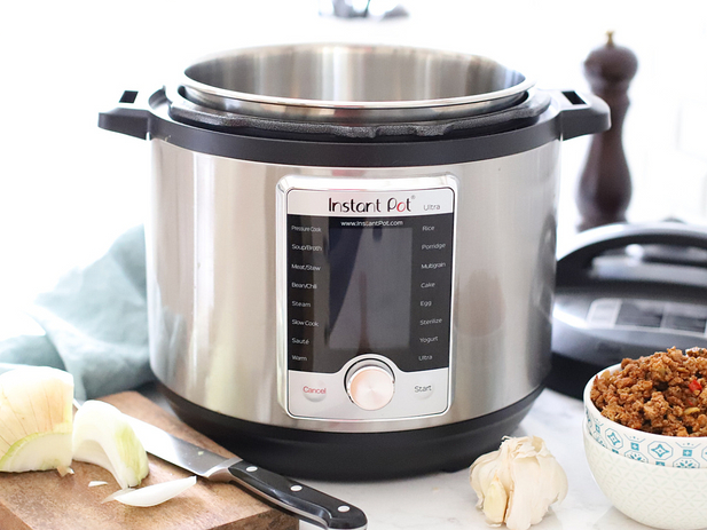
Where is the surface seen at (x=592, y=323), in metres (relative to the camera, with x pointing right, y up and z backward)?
(0.23, -0.06, -0.94)

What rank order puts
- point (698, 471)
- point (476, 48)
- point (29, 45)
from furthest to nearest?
point (29, 45)
point (476, 48)
point (698, 471)

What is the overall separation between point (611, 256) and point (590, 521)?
485 millimetres

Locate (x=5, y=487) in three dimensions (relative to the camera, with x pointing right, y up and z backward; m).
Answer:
(-0.25, -0.16, -0.70)

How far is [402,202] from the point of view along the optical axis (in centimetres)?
66

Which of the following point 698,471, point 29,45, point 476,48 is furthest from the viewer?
point 29,45

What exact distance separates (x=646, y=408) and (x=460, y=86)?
1.17ft

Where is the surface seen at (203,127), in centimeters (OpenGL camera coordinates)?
(-11, 10, -70)

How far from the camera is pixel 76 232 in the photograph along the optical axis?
1.38m

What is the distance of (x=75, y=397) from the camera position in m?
0.85

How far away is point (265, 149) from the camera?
663 mm

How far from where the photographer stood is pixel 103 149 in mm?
1702

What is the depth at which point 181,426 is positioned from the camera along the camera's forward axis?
2.63 feet

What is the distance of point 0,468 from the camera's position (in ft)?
2.33

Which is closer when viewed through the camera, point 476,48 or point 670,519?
point 670,519

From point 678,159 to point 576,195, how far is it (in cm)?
17

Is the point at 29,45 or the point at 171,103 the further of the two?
the point at 29,45

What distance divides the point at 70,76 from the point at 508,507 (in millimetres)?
1403

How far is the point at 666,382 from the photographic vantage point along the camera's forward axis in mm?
687

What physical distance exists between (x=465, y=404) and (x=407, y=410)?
0.05m

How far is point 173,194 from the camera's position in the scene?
73 centimetres

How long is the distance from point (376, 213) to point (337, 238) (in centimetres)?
3

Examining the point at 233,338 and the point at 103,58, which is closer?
the point at 233,338
